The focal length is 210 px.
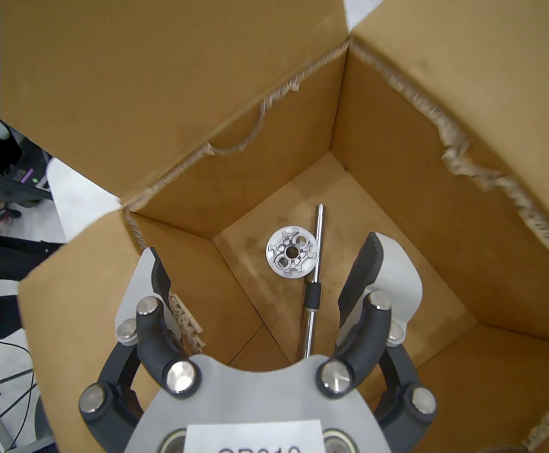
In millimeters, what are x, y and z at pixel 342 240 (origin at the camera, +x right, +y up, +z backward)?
(99, -17, -276)

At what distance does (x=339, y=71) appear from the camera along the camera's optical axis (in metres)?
0.17

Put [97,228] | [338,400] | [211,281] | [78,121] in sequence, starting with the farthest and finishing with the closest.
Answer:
[211,281] → [97,228] → [78,121] → [338,400]

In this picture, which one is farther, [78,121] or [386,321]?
[78,121]

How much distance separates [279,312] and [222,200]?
0.526 feet

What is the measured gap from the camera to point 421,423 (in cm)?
6.1

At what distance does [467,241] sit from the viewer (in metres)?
0.17

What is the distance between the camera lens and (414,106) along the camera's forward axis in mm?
137

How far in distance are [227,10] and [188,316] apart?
0.640 ft

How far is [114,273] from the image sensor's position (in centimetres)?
14.9

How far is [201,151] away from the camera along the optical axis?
0.546 ft

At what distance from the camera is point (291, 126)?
201 millimetres

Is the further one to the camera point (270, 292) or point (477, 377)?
point (270, 292)

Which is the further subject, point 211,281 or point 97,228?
point 211,281

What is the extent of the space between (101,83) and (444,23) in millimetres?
218

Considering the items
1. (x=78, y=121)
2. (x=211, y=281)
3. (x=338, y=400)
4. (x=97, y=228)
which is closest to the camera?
(x=338, y=400)

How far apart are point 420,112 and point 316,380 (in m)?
0.17

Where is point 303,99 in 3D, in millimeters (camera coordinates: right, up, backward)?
(31, 114, -178)

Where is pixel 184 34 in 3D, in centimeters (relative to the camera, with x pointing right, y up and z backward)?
(-4.6, 10.8, -10.7)

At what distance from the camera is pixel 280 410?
6.1cm

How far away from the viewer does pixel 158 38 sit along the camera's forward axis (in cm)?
10.3

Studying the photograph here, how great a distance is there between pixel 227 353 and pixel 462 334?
0.883 feet

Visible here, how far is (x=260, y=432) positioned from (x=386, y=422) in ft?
0.14
